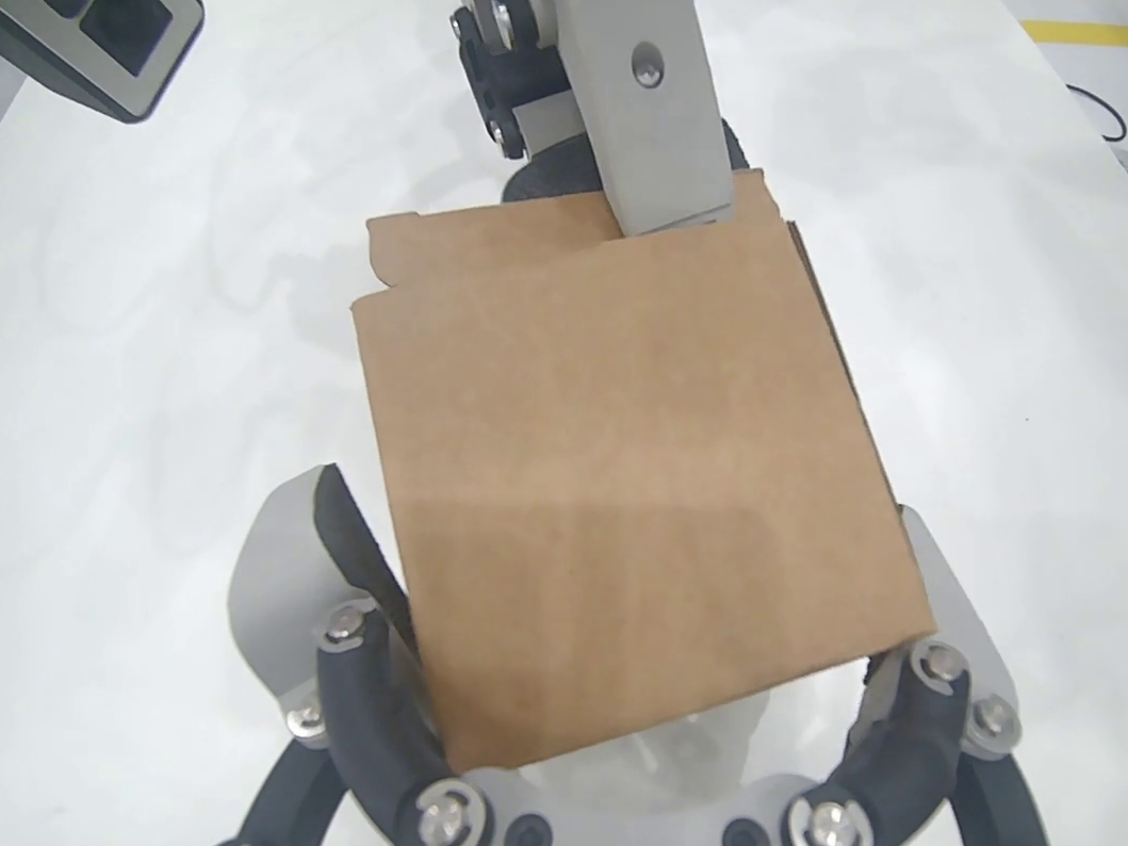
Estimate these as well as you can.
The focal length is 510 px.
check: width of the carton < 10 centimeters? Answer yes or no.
yes
